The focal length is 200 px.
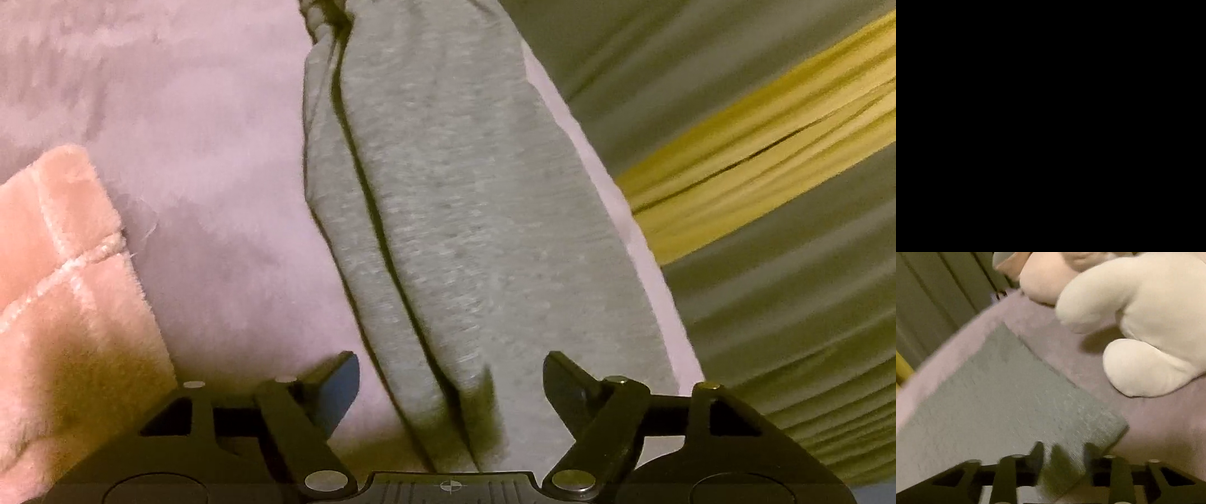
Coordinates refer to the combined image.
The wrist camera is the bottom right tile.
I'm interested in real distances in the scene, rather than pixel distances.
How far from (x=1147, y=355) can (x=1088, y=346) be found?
97 mm

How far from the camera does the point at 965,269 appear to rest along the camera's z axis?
91.7cm

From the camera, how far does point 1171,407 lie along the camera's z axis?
0.16 m

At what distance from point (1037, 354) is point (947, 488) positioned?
0.722 ft

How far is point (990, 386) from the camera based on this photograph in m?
0.25

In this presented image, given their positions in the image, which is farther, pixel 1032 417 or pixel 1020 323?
pixel 1020 323

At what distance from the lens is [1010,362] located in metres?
0.27

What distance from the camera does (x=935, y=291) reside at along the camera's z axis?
0.89 m

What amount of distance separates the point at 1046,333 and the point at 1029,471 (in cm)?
23.3

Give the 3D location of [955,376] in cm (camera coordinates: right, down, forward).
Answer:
(-14.9, -0.5, 29.3)

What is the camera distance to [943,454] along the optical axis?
20.0 centimetres

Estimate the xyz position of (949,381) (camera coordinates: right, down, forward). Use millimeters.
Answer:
(-157, 2, 291)

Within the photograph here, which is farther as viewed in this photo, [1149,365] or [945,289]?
[945,289]

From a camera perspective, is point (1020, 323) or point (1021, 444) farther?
point (1020, 323)

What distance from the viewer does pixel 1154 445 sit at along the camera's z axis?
0.15 metres

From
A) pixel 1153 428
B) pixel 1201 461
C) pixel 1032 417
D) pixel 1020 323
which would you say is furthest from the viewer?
pixel 1020 323

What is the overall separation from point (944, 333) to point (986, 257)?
48.0 centimetres

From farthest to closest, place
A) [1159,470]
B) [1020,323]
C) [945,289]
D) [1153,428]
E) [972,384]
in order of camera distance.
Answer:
[945,289] → [1020,323] → [972,384] → [1153,428] → [1159,470]

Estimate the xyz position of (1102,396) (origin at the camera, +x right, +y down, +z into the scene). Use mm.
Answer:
(51, 18, 195)

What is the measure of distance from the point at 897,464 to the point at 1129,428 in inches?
12.11

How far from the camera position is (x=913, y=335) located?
3.012 feet

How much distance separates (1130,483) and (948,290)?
1.16m

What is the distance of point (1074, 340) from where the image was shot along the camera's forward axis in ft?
0.88
